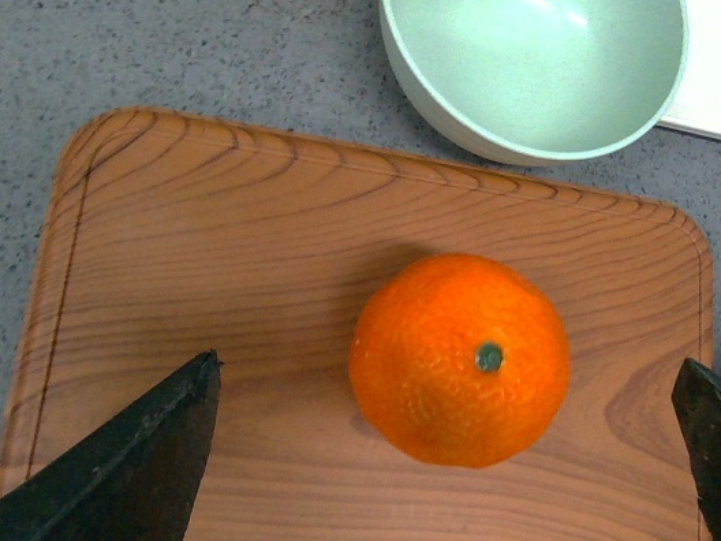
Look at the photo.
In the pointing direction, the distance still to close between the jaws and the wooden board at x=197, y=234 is 11.6 cm.
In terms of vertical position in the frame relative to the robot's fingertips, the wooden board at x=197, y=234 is further up.
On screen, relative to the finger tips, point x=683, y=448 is lower.
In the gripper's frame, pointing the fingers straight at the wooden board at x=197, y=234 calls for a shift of 8.6 cm left and 2.6 cm down.
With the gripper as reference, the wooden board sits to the left.
